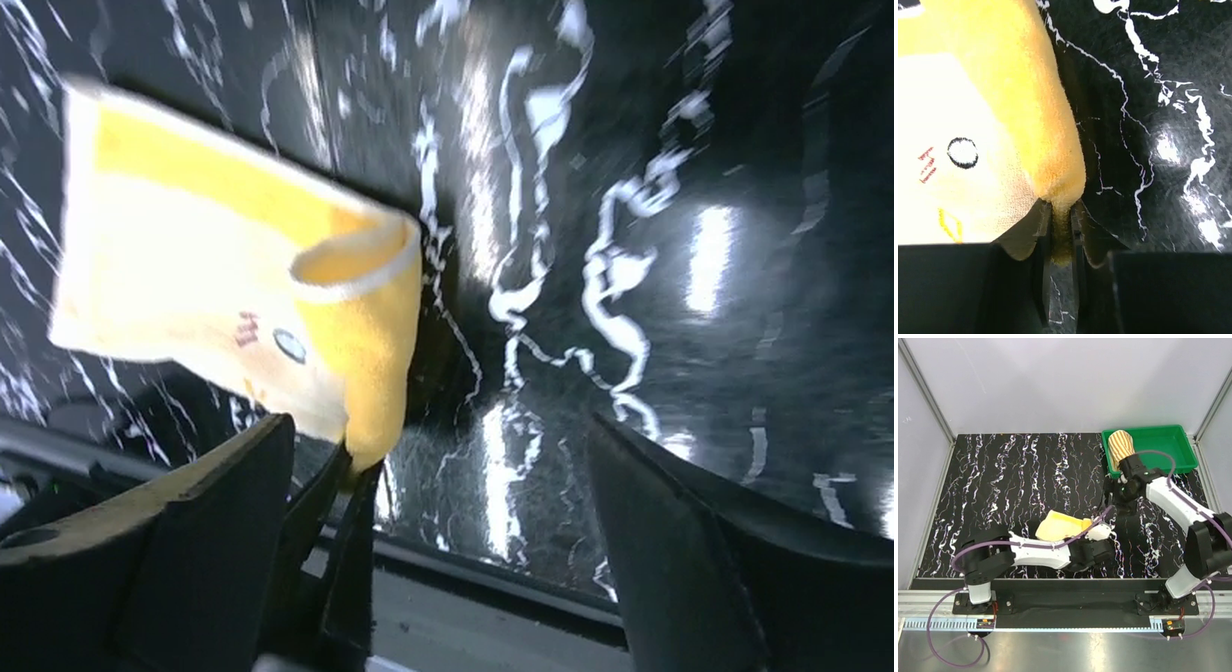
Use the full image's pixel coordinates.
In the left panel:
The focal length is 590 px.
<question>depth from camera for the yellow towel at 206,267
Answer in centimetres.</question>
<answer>28.3 centimetres</answer>
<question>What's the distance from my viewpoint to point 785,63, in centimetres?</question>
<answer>16.7 centimetres</answer>
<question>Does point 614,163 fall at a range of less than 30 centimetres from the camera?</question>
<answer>yes</answer>
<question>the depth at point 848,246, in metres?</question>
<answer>0.185 metres</answer>
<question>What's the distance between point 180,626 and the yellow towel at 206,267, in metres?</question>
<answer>0.226 metres</answer>
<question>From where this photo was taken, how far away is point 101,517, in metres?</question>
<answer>0.084 metres</answer>
